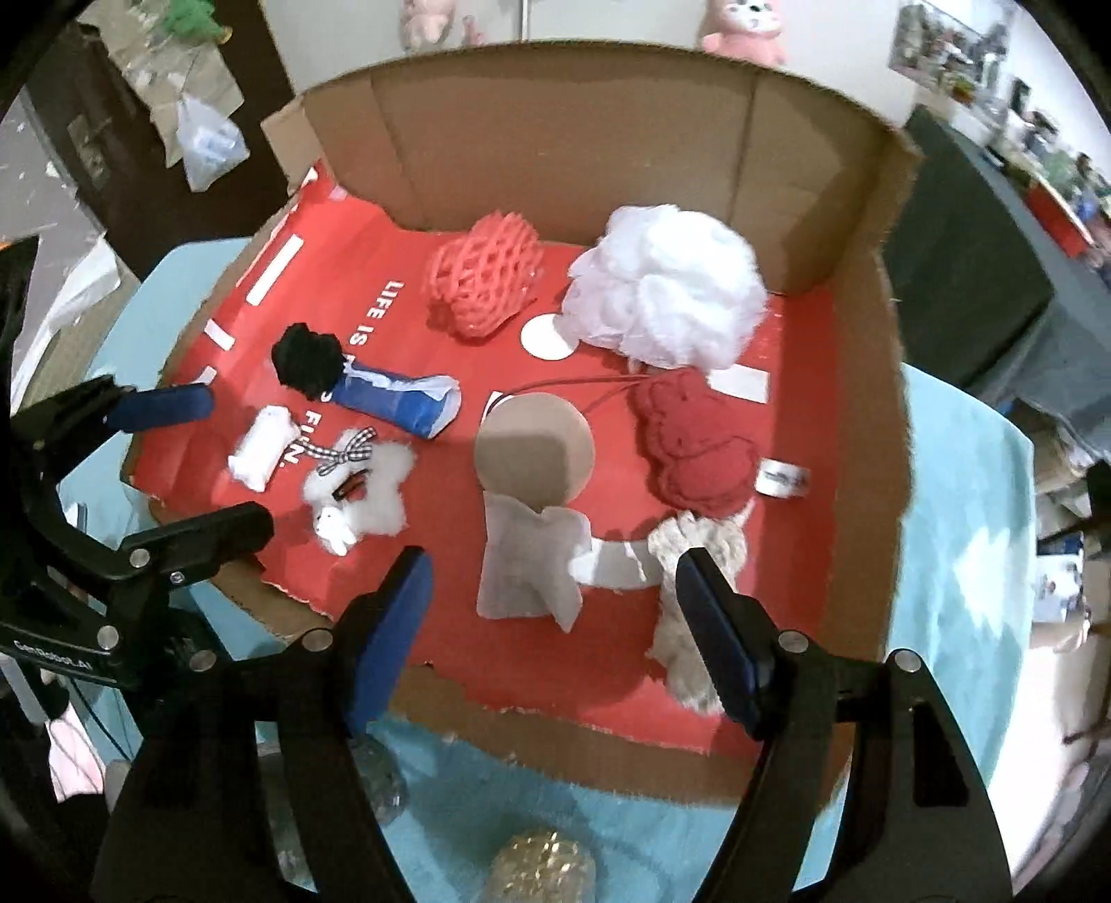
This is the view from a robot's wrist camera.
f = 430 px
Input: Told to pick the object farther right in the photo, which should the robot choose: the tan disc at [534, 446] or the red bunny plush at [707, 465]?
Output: the red bunny plush
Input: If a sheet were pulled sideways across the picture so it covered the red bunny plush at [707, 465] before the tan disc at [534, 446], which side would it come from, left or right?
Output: right
